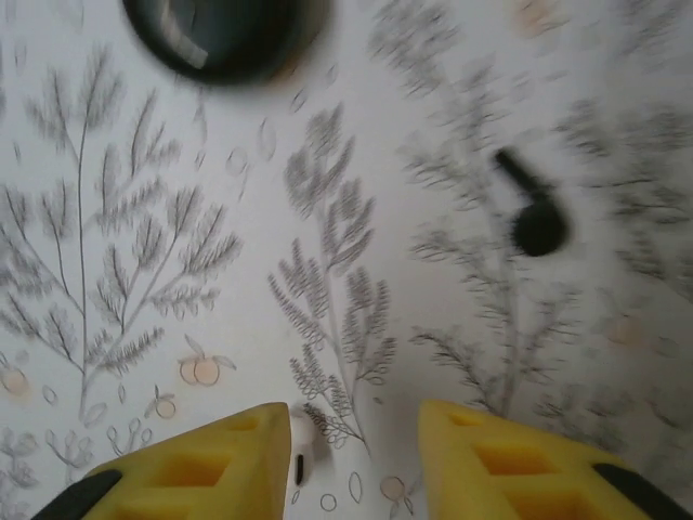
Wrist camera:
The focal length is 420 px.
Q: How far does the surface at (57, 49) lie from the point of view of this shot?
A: It's about 129 millimetres away.
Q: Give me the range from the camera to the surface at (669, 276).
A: 126 millimetres.
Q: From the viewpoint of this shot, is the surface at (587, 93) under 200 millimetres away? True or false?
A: True.
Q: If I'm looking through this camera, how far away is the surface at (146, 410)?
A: 143 millimetres.
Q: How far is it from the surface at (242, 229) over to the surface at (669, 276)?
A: 131 millimetres
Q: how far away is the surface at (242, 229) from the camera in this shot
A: 132 millimetres or so.
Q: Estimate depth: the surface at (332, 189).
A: Estimated at 129 millimetres.
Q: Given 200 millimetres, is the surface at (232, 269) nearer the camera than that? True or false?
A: True.
